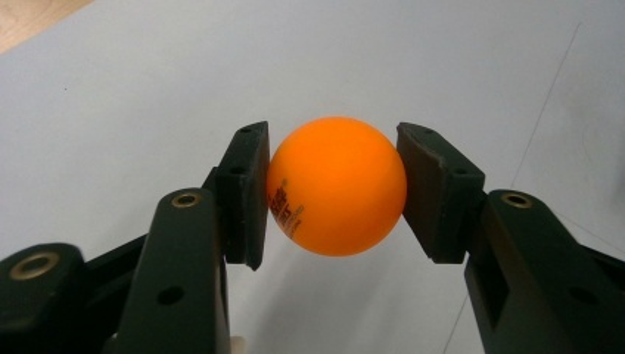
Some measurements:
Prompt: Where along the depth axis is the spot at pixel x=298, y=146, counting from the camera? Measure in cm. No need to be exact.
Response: about 9cm

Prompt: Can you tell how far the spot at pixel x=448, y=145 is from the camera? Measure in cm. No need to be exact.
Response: about 9cm

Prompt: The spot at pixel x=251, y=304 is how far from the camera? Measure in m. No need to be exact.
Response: about 0.15m

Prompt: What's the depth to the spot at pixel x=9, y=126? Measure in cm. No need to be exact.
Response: about 17cm

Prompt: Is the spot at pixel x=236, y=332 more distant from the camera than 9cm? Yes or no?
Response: yes

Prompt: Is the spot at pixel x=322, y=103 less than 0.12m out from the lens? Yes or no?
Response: no

